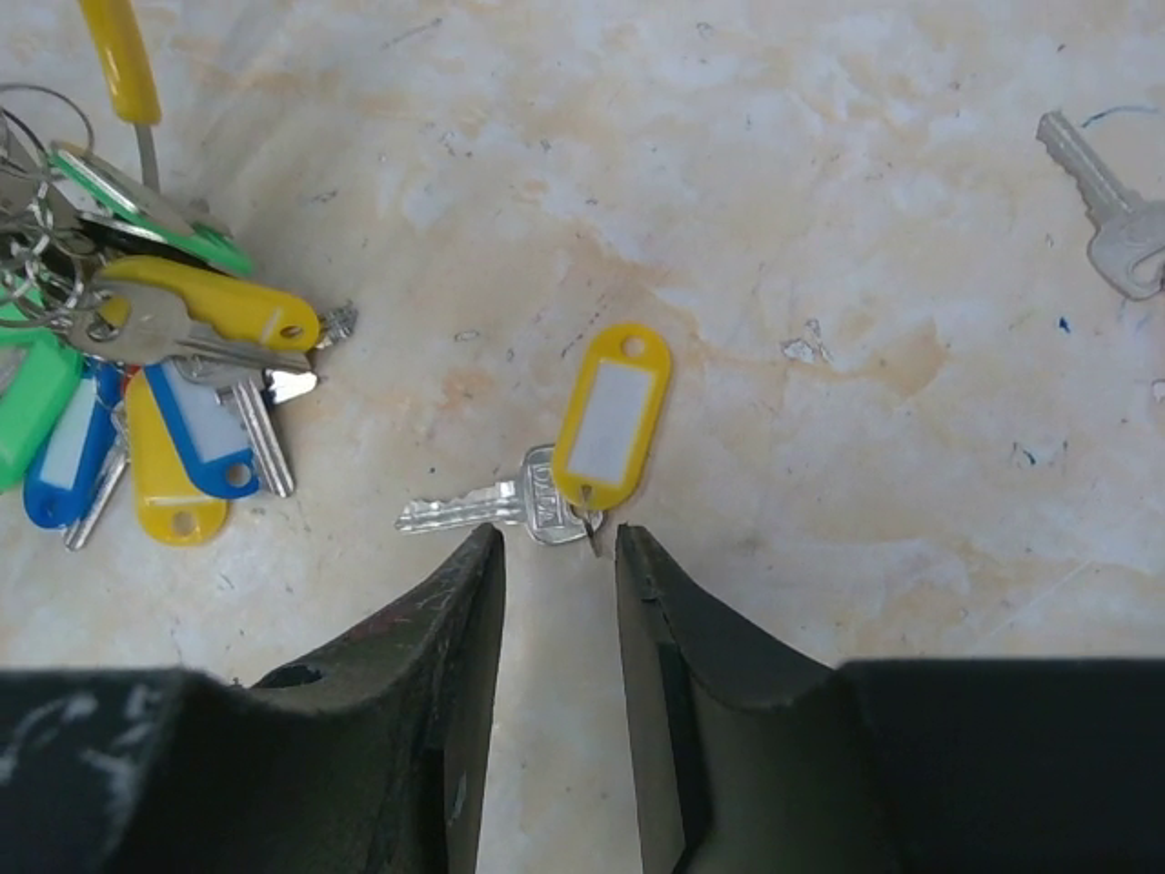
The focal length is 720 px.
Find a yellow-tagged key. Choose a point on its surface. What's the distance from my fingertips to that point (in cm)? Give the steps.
Where the fingertips would meet: at (564, 540), depth: about 14.9 cm
Yellow-tagged key: at (244, 310), depth: about 16.9 cm
Forward = object depth - fingertip depth = 16.9 - 14.9 = 2.0 cm
Right of the fingertips: about -7.7 cm
Down from the fingertips: about -5.2 cm
Straight-line distance = sqrt(forward^2 + right^2 + down^2) = sqrt(2.0^2 + (-7.7)^2 + (-5.2)^2) = 9.5 cm
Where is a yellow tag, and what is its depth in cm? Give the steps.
Position in the image: (608, 426)
Edges: (582, 506), (642, 327)
Apparent size = sqrt((642 - 582)^2 + (506 - 327)^2) = 189 px
True size: about 4.8 cm
Distance from the camera = focal length * true size / apparent size = 720 * 4.8 / 189 = 18.3 cm
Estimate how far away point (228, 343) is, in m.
0.172
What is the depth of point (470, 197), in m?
0.196
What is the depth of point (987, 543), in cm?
16.5
